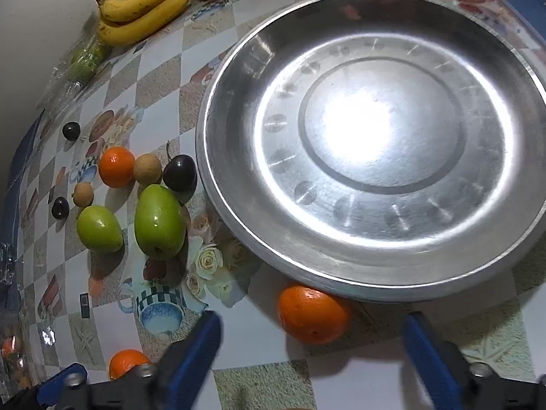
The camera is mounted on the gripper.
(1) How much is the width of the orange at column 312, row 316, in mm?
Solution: 35 millimetres.
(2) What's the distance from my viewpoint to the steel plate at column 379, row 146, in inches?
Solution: 6.3 inches.
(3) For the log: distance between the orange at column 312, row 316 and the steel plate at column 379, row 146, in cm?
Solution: 11.0 centimetres.
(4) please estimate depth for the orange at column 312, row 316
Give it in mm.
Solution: 120 millimetres.
